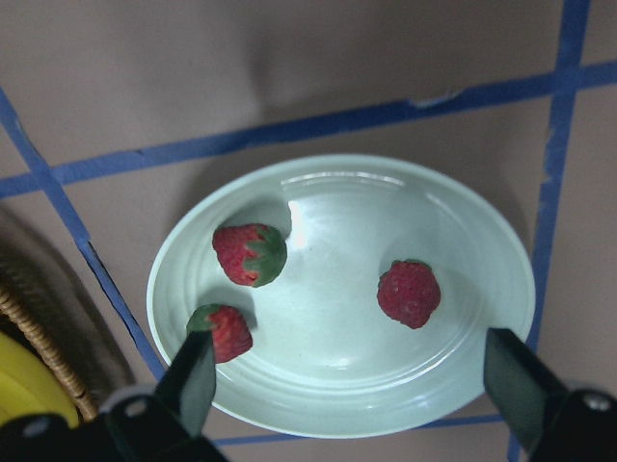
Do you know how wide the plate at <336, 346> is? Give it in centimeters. 19.2 centimeters
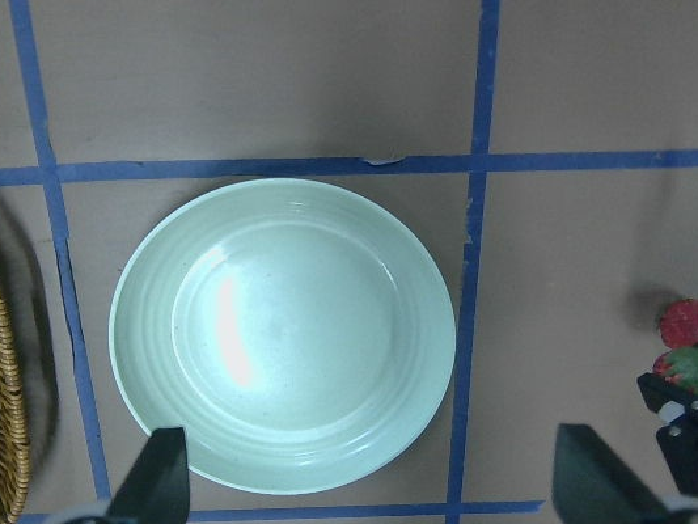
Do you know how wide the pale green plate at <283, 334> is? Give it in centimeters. 19.6 centimeters
